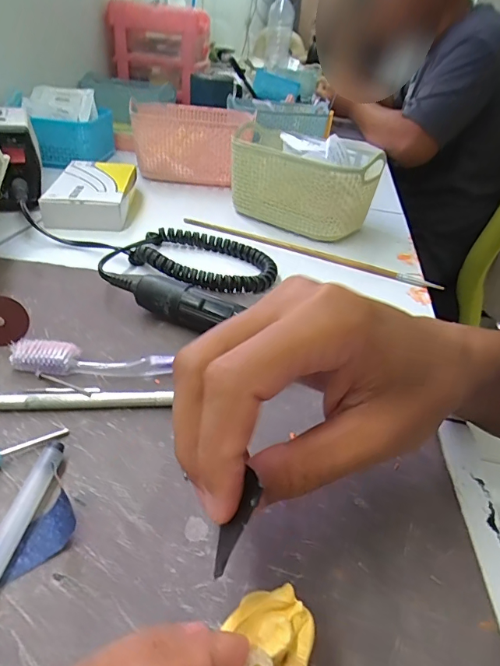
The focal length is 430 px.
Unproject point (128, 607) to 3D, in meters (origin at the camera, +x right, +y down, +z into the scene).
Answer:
(-0.046, 0.103, 0.162)

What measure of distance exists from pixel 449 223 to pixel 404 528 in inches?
41.51

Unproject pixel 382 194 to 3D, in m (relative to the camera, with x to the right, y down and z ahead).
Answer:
(0.251, -0.263, 0.824)

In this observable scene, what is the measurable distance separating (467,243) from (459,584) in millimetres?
1057

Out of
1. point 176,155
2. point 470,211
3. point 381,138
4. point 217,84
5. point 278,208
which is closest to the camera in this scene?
point 278,208

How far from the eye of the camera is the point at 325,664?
0.501 feet

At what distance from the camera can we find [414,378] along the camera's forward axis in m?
0.158

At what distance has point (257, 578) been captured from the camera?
175 millimetres

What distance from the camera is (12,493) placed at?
0.640 feet

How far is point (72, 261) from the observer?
400 millimetres

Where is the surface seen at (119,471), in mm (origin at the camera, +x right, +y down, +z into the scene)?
(-63, 67, 211)

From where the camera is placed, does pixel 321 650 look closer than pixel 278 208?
Yes

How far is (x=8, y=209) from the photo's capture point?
0.458 metres

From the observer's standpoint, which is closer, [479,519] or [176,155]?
[479,519]

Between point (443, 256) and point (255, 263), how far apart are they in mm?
805

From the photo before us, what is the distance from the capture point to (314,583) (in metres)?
0.176

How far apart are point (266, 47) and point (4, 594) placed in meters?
1.769

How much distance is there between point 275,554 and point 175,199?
0.471m

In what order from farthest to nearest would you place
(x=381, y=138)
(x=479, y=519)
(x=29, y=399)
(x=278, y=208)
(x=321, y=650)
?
1. (x=381, y=138)
2. (x=278, y=208)
3. (x=29, y=399)
4. (x=479, y=519)
5. (x=321, y=650)

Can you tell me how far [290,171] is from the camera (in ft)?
1.457

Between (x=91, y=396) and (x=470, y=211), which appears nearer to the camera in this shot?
(x=91, y=396)

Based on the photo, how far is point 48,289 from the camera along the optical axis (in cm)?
34.1

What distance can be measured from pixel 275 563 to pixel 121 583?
0.062 m
